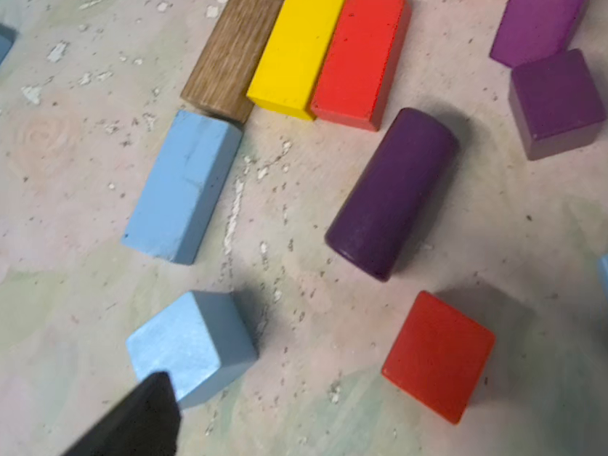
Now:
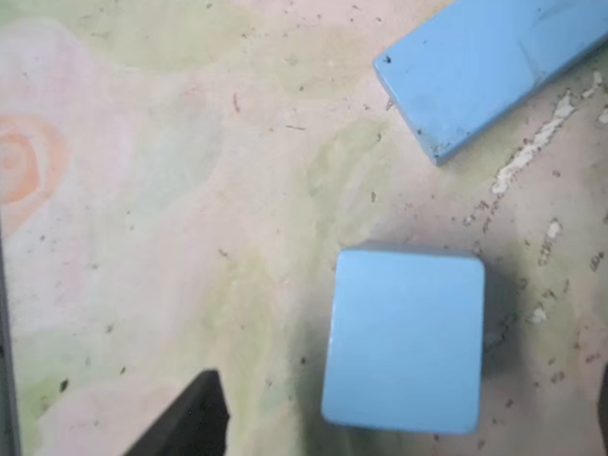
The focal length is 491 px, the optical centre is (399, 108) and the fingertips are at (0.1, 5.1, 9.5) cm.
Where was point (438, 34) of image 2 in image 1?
[144, 204]
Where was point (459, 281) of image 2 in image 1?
[185, 306]
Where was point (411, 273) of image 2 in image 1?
[163, 321]
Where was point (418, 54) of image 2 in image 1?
[139, 221]
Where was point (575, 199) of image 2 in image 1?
[266, 224]
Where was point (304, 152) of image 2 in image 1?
[122, 314]
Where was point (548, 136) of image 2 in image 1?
[238, 206]
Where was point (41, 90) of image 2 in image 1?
out of view
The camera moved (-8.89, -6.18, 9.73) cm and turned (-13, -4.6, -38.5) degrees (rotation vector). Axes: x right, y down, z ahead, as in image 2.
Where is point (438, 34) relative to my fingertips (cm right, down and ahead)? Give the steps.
Match in image 1: (144, 204)
Lens distortion: small
With the camera's turn undone = (144, 204) rotated by (13, 4.6, 38.5) degrees = (217, -65)
Parallax in x = 217 - 438 = -221 px
Pixels from centre = 217 - 399 = -182 px
Depth = (focal length × move right - pixels from centre × move ahead) / parallax = (491 × (-8.89) - (-182) × 9.73) / (-221) = (-4364.99 - (-1770.86)) / (-221) = -2594.13 / (-221) = 11.7 cm
Right of the camera ≈ 0.9 cm
Down from the camera ≈ -1.6 cm
From the fingertips = (right, down, depth) - fingertips = (0.9, -1.6, 11.7) - (0.1, 5.1, 9.5) = (0.8, -6.7, 2.2) cm
Between the fingers? no
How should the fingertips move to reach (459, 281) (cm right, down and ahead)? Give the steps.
Match in image 1: (185, 306)
Lens distortion: small
With the camera's turn undone = (185, 306) rotated by (13, 4.6, 38.5) degrees = (197, 40)
Parallax in x = 197 - 459 = -262 px
Pixels from centre = 197 - 399 = -202 px
Depth = (focal length × move right - pixels from centre × move ahead) / parallax = (491 × (-8.89) - (-202) × 9.73) / (-262) = (-4364.99 - (-1965.46)) / (-262) = -2399.53 / (-262) = 9.2 cm
Right of the camera ≈ 1.1 cm
Down from the camera ≈ 3.0 cm
From the fingertips = (right, down, depth) - fingertips = (1.1, 3.0, 9.2) - (0.1, 5.1, 9.5) = (1.0, -2.1, -0.3) cm
Between the fingers? no
